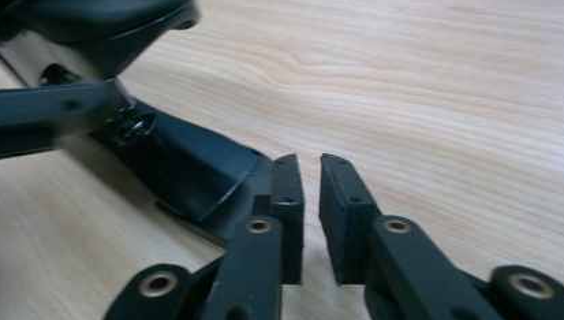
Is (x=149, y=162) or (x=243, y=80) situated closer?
(x=149, y=162)

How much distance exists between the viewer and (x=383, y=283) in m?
0.06

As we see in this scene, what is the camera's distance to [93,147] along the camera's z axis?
0.20 m

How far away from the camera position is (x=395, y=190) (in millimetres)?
137

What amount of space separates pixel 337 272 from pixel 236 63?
0.640 ft

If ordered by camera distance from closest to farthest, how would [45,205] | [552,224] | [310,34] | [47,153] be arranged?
1. [552,224]
2. [45,205]
3. [47,153]
4. [310,34]

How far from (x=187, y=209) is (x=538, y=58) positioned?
0.22 m

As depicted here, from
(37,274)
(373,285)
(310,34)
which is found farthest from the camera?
(310,34)

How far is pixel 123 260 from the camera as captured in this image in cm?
13.9

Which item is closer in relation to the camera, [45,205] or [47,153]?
[45,205]

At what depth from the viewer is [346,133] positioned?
166 millimetres

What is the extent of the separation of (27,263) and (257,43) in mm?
210

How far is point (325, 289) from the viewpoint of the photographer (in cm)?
11.5

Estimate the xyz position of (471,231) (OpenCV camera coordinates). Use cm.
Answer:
(7.7, 2.9, 11.9)

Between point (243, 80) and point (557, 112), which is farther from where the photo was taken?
point (243, 80)

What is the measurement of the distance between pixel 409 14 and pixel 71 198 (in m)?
0.27

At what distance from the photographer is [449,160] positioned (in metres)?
0.14

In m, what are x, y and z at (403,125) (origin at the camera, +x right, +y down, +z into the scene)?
(0.067, -0.019, 0.162)

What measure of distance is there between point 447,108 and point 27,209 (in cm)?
24.6

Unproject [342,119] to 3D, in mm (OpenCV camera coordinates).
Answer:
(35, -23, 173)

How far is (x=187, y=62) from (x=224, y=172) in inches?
5.90

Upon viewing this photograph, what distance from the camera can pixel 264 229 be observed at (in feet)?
0.22

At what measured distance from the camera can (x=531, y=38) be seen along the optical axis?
189 mm
